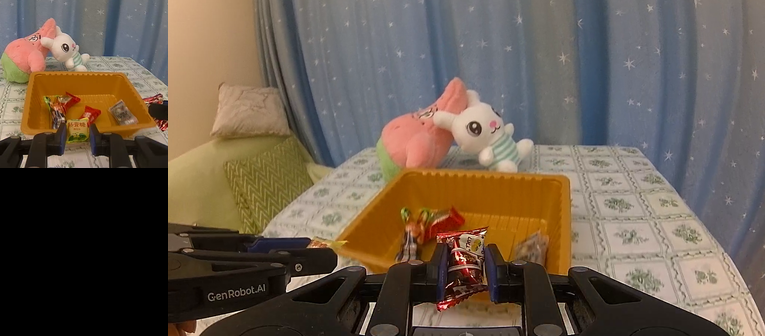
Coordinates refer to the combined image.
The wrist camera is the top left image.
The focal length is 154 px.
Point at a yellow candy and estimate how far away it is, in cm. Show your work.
Pixel: (78, 130)
Opposite edges: (77, 119), (77, 142)
Apparent size = 142 - 119 = 23 px
Physical size: about 2.3 cm
Distance = focal length * physical size / apparent size = 154 * 2.3 / 23 = 15.4 cm
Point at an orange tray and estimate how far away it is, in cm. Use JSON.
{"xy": [83, 78], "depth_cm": 42.4}
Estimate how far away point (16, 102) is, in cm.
39.4
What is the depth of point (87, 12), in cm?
65.6
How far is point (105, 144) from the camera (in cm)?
9.5
